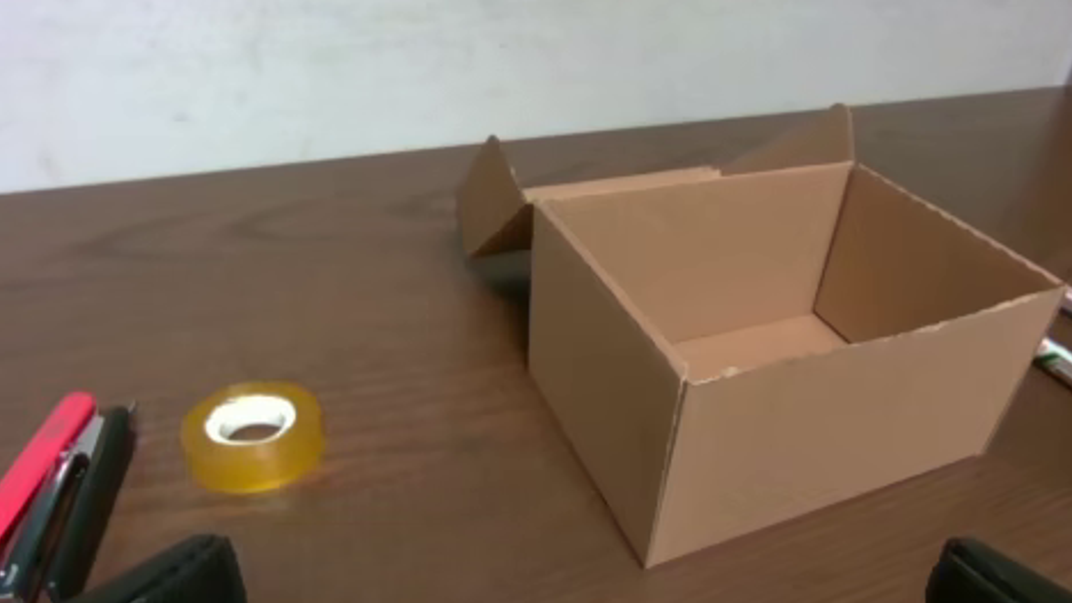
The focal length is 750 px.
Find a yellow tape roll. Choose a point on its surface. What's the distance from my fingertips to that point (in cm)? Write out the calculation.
Where the fingertips would meet: at (571, 579), depth ≈ 9.5 cm
Yellow tape roll: at (239, 466), depth ≈ 30.8 cm
Ahead = object depth - fingertip depth = 30.8 - 9.5 = 21.3 cm
Right of the fingertips ≈ -14.0 cm
Down from the fingertips ≈ 2.9 cm
Total distance = √(ahead² + right² + down²) = √(21.3² + (-14.0)² + 2.9²) = 25.7 cm
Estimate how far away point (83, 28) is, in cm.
48.6
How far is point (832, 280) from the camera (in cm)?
43.5
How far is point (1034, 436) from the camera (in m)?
0.38
